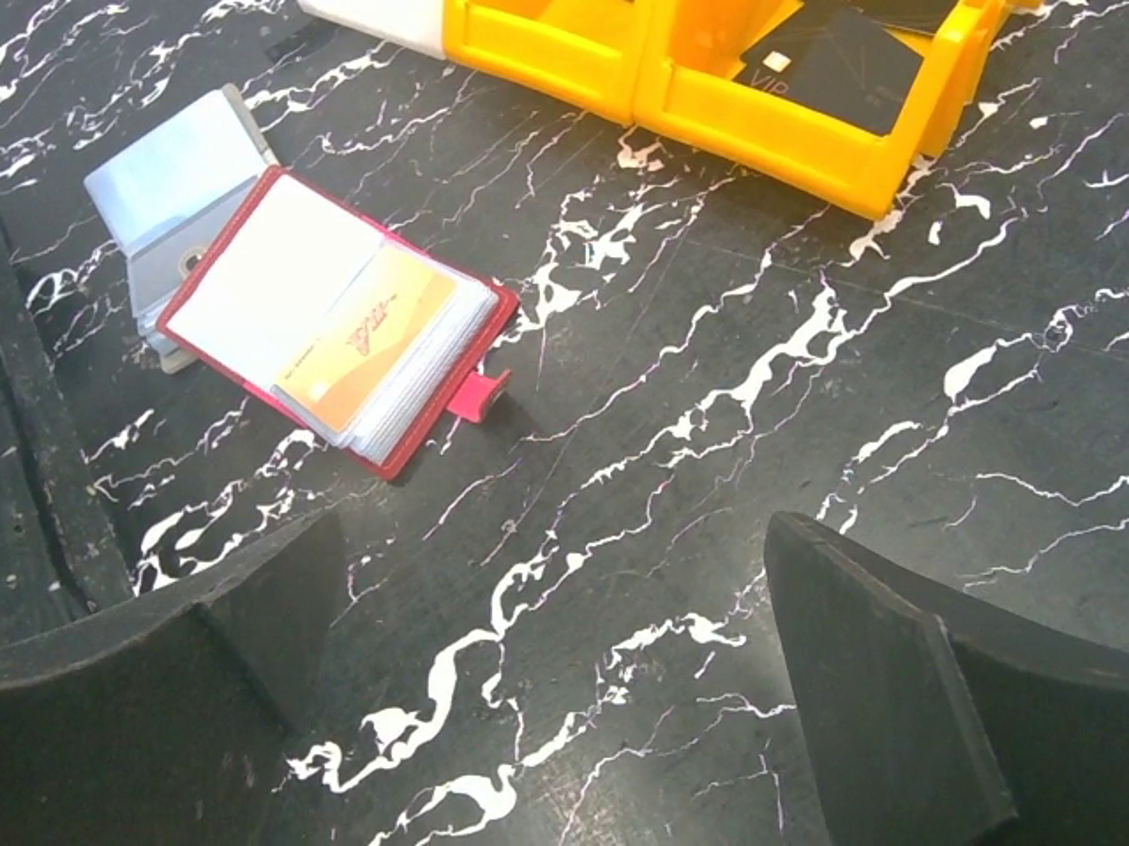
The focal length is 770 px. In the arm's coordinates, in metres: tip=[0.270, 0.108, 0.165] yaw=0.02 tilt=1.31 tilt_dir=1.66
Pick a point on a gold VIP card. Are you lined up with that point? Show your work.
Gold VIP card: pixel (403, 289)
Where the gripper would land if lowered vertically: (658, 647)
Gap right in the picture ≈ -0.105 m
Gap up in the picture ≈ 0.162 m
Picture right, in the arm's axes = (cos(yaw), sin(yaw)) = (cos(0.02), sin(0.02)) = (1.000, 0.020)
Picture up, in the arm's axes = (-sin(yaw), cos(yaw)) = (-0.020, 1.000)
Move = gap right · picture right + gap up · picture up = -0.105 · (1.000, 0.020) + 0.162 · (-0.020, 1.000) = (-0.108, 0.160) m
Target = tip + move = (0.270, 0.108) + (-0.108, 0.160) = (0.162, 0.268) m
Distance to move = √((-0.108)² + 0.160²) = 0.193 m
Lined up (within 0.02 m)? 0.193 ≥ 0.02, so no
